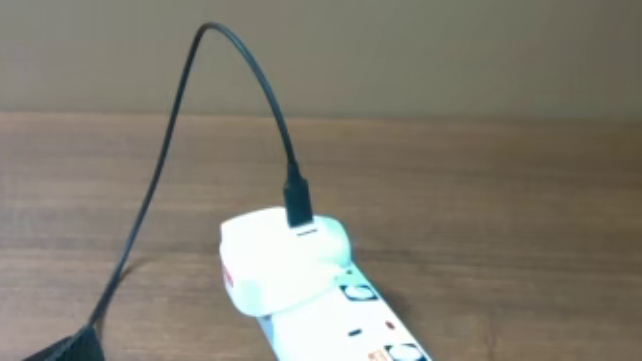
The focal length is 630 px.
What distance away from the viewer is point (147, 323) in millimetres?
386

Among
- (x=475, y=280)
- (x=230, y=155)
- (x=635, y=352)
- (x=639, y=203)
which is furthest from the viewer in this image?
(x=230, y=155)

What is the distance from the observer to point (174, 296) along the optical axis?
406mm

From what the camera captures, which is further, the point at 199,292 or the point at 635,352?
the point at 199,292

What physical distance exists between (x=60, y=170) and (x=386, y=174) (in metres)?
0.272

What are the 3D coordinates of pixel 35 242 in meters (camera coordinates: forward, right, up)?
(0.464, -0.194, -0.042)

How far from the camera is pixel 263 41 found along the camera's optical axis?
23.95 inches

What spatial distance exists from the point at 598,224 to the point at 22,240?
41.3 cm

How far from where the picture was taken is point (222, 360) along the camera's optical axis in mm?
357

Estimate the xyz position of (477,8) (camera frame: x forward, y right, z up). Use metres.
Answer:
(0.566, 0.147, 0.161)

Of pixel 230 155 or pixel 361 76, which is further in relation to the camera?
pixel 361 76

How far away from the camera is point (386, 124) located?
61.5cm

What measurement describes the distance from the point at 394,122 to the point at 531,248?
0.756ft

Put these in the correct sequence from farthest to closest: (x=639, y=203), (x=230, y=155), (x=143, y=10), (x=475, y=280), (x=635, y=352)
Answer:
(x=143, y=10), (x=230, y=155), (x=639, y=203), (x=475, y=280), (x=635, y=352)

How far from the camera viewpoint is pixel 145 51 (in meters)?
0.627

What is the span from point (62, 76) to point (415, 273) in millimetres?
428

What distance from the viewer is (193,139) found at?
59.9cm

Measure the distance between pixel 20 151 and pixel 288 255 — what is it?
355mm

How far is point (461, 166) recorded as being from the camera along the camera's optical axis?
534 millimetres

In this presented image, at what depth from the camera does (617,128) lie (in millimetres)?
589

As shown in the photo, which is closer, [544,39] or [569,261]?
[569,261]

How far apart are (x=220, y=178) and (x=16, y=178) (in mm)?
166

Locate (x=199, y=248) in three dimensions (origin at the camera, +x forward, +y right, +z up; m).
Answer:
(0.449, -0.081, -0.046)
